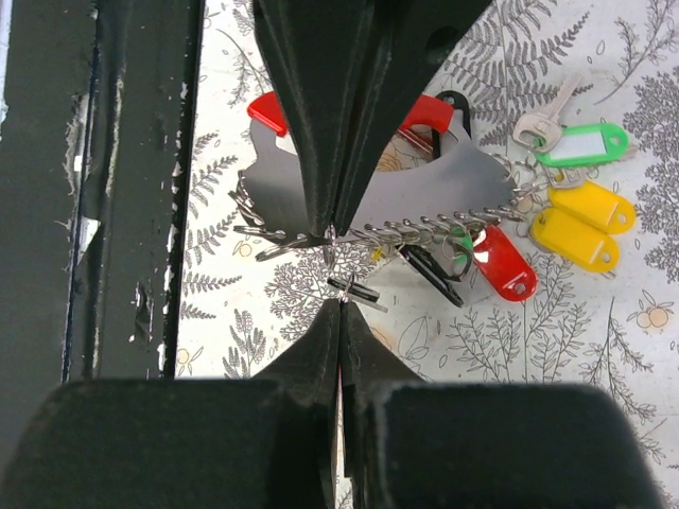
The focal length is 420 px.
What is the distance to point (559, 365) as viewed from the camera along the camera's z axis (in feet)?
0.733

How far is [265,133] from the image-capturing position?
0.168 m

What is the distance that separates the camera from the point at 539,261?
8.98 inches

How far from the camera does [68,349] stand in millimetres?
247

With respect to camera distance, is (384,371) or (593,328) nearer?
(384,371)

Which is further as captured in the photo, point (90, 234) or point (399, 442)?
point (90, 234)

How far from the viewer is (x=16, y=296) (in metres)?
0.250

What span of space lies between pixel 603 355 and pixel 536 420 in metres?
0.231

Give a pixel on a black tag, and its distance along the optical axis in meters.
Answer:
(428, 271), 0.228 meters

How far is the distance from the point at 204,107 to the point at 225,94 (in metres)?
0.015

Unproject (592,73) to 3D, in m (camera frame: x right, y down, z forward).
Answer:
(0.141, -0.105, 0.232)

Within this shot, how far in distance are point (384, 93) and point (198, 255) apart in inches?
6.90

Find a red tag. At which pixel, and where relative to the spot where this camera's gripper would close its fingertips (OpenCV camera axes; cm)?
(504, 266), offset (8.7, -1.5, 7.4)

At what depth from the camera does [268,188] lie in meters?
0.156

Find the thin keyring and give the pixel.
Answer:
(331, 250)

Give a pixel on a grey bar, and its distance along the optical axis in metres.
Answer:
(414, 191), 0.189 metres

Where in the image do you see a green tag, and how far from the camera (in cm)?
[579,142], 22.8 cm

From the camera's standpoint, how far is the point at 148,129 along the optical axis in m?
0.253

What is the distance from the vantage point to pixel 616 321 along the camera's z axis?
0.222m

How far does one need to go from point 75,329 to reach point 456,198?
0.759 feet

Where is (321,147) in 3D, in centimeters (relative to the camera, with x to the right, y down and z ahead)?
(-0.6, -3.1, 11.7)

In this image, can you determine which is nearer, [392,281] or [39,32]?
[392,281]
